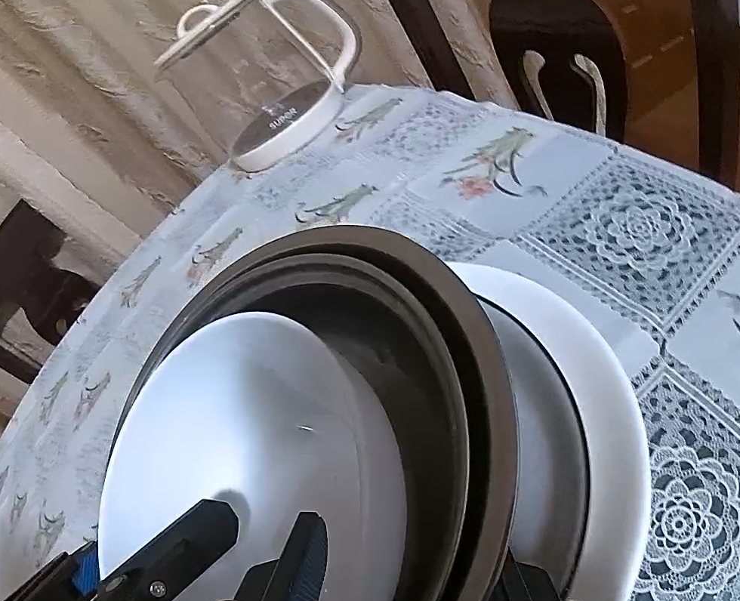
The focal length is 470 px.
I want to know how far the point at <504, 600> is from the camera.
7.3 centimetres

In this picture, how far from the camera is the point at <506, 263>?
22.9 centimetres

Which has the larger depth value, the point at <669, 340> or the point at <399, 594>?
The point at <669, 340>

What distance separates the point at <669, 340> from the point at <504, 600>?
13.9 centimetres

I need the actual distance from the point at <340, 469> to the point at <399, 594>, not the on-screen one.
5.7 centimetres

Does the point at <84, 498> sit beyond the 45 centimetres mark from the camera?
No

